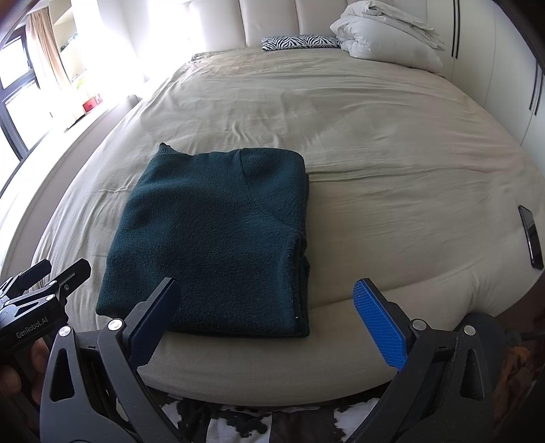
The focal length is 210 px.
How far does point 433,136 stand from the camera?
34.0 centimetres

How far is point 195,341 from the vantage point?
0.164m

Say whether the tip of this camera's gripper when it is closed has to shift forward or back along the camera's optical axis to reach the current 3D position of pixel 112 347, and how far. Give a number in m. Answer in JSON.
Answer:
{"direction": "back", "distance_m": 0.083}

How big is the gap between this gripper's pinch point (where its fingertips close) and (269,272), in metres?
0.020

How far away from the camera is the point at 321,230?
232mm

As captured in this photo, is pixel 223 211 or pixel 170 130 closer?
pixel 223 211

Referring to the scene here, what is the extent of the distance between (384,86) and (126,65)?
2.271 meters

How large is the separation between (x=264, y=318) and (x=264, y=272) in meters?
0.034

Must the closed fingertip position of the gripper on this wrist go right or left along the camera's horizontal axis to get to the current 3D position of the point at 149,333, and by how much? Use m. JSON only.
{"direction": "left", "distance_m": 0.049}

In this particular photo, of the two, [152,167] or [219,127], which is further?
[219,127]

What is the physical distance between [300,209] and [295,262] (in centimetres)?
5.3

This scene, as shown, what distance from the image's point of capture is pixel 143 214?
197 millimetres

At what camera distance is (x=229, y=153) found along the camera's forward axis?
0.258 m

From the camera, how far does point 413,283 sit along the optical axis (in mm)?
180

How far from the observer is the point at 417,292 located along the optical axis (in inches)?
6.76

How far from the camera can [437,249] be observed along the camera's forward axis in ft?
0.631

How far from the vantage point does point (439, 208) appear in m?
0.229

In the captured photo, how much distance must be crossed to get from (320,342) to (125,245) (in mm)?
203

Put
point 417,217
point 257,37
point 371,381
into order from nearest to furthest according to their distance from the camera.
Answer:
point 371,381
point 417,217
point 257,37

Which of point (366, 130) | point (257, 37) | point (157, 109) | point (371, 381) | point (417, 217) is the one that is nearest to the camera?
point (371, 381)

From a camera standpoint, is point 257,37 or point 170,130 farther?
point 257,37

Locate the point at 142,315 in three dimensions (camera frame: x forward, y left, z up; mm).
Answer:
(68, 51, -40)

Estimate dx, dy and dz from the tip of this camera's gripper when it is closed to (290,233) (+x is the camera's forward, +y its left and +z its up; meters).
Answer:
(0.033, -0.018, 0.024)

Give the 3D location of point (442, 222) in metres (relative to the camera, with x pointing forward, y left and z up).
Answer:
(0.214, -0.244, -0.007)

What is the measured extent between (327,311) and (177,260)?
0.139 meters

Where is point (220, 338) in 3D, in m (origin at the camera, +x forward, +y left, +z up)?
(0.163, 0.041, -0.109)

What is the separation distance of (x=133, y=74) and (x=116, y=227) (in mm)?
2275
